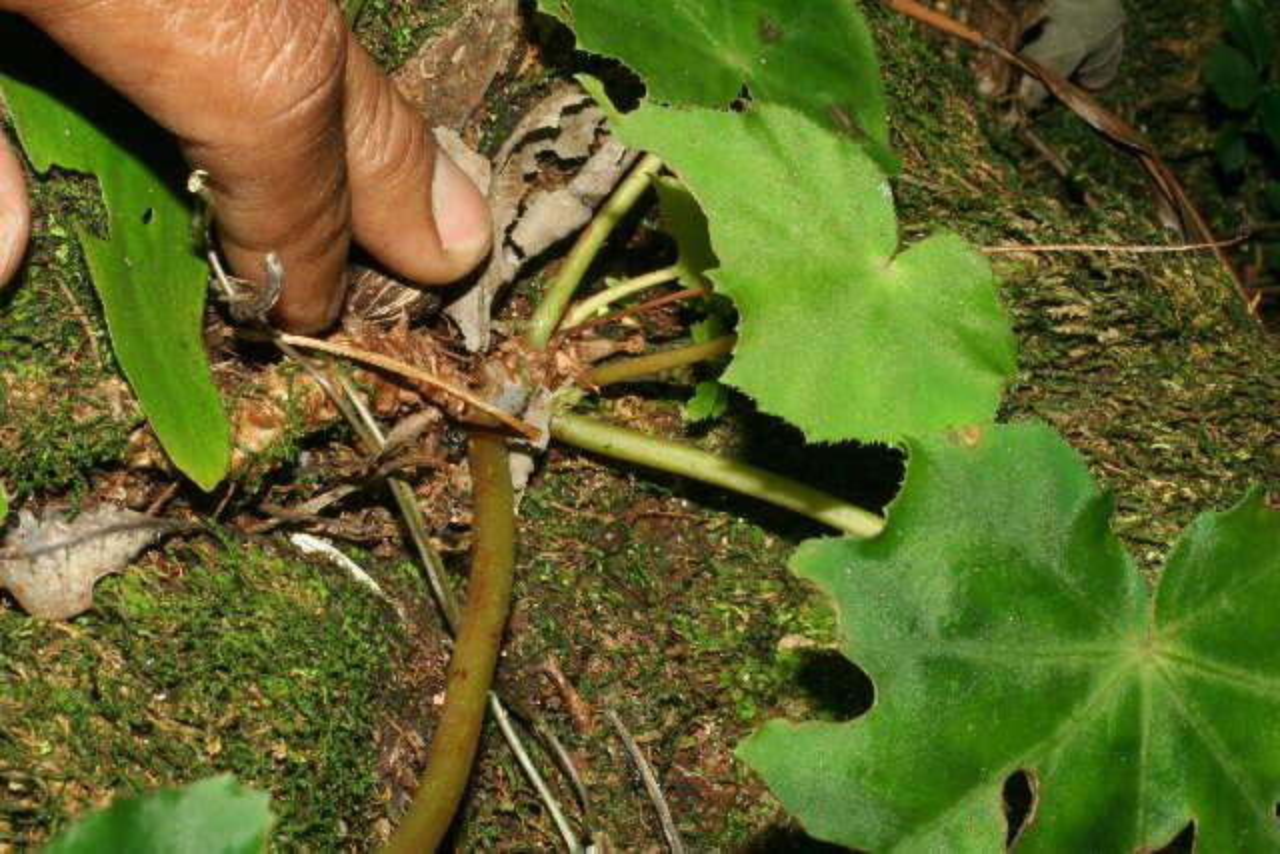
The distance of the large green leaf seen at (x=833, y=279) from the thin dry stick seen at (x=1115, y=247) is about 8 cm.
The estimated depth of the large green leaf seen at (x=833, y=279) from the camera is 27 cm.
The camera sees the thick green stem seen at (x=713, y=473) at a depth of 30 cm.
